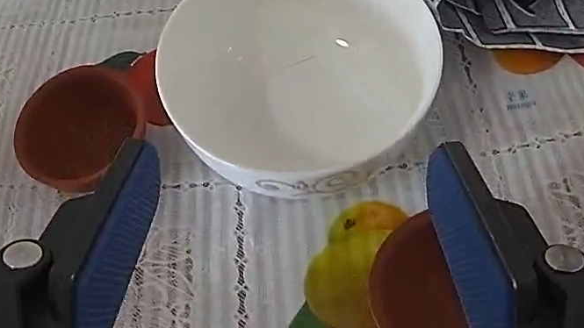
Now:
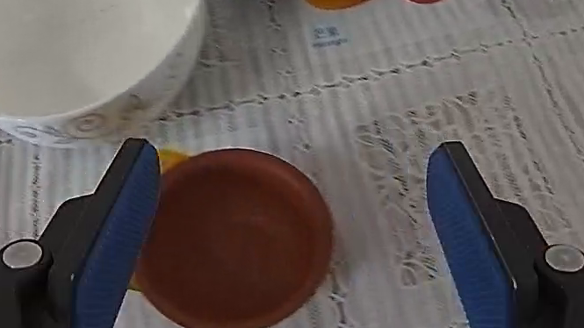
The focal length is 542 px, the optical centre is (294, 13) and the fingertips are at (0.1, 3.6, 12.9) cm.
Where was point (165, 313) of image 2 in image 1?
out of view
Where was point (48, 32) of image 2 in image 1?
[269, 83]
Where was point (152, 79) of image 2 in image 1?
[399, 138]
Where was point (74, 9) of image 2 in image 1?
[295, 61]
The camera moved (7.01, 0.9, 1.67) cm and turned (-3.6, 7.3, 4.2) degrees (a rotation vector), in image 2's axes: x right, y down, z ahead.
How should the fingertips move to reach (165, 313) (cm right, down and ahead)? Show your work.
Same point in image 1: out of view, so can't triangulate
Depth by eye ≈ 15.5 cm
Right of the camera ≈ -4.2 cm
Down from the camera ≈ 9.9 cm
Offset = (right, down, depth) − fingertips = (-4.2, 9.9, 15.5) − (0.1, 3.6, 12.9) = (-4.3, 6.3, 2.6) cm
Between the fingers? no
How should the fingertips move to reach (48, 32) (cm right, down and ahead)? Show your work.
Same point in image 1: (269, 83)
Lens distortion: too large to triangulate
Depth by eye ≈ 25.5 cm
Right of the camera ≈ -12.5 cm
Down from the camera ≈ 1.0 cm
Offset = (right, down, depth) − fingertips = (-12.5, 1.0, 25.5) − (0.1, 3.6, 12.9) = (-12.6, -2.6, 12.6) cm
Between the fingers? no
